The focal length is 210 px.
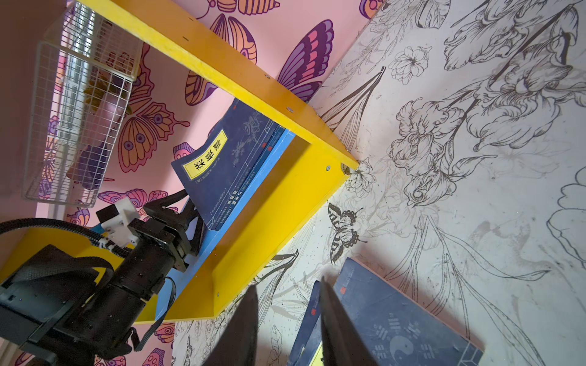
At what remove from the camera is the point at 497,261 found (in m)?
0.188

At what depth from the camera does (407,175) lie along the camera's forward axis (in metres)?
0.270

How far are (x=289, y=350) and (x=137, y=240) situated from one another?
286 millimetres

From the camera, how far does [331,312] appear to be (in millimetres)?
75

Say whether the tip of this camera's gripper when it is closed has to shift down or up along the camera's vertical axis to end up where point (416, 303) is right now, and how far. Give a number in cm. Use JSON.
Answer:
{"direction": "down", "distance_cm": 6.9}

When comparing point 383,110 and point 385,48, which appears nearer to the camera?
point 383,110

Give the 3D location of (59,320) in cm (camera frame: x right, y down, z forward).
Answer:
(-23.4, 13.7, 21.2)

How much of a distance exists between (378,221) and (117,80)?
1.268ft

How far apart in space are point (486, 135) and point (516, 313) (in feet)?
0.517

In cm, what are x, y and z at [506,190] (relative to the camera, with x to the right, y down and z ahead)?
(20.8, 1.1, 19.6)

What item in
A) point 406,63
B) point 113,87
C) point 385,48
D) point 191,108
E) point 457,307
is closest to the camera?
point 457,307

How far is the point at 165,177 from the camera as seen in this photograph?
59.3 cm

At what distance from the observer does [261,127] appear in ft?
0.878

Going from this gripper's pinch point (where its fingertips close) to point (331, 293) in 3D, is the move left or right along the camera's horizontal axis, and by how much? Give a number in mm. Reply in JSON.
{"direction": "right", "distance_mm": 19}

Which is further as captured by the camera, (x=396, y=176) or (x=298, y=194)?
(x=298, y=194)

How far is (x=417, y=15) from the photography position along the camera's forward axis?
0.331 m

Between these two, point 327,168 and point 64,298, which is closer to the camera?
point 64,298

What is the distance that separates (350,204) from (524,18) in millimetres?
275

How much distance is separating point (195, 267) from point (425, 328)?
343 mm

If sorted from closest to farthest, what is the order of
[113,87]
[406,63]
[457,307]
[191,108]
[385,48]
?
1. [457,307]
2. [113,87]
3. [406,63]
4. [385,48]
5. [191,108]

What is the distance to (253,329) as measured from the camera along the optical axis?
78 mm

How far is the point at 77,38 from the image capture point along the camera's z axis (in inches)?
12.22

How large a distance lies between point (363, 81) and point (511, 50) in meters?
0.190

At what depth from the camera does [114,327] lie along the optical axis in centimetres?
23.6

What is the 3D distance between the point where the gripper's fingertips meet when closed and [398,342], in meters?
0.196

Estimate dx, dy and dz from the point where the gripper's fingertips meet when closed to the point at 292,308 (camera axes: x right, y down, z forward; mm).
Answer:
(10, 158, 258)

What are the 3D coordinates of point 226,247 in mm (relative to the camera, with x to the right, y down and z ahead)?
(-173, 182, 578)
